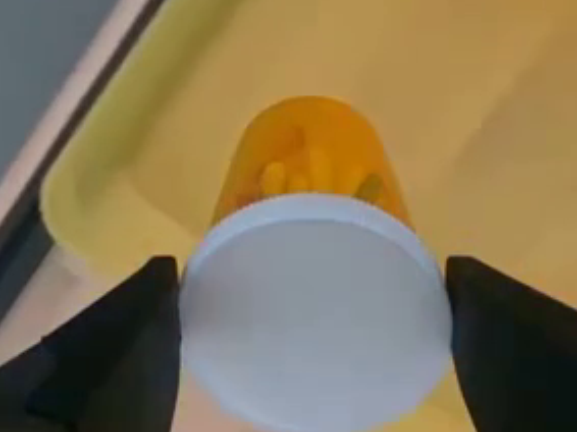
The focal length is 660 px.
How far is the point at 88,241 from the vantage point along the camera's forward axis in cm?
21.5

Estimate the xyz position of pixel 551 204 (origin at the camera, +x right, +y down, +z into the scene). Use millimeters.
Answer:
(104, -5, 266)

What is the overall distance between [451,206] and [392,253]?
175 millimetres

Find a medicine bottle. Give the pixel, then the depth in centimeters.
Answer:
(312, 282), 9.9 centimeters

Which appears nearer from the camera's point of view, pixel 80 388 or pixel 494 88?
pixel 80 388

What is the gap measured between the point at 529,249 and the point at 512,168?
0.112 ft

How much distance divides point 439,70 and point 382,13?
3.1cm

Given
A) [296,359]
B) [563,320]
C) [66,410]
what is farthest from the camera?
[296,359]

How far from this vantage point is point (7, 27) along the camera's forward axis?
0.250 m

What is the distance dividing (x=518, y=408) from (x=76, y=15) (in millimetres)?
223

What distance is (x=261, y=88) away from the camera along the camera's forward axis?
254mm

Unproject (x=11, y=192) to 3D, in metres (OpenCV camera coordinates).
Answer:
(-0.112, -0.009, 0.260)

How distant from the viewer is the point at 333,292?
3.92 inches

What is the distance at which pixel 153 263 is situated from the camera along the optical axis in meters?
0.104

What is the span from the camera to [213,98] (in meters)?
0.254

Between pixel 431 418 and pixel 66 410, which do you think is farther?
pixel 431 418

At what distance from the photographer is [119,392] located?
0.236 ft

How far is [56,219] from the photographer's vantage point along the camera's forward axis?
20.4 cm
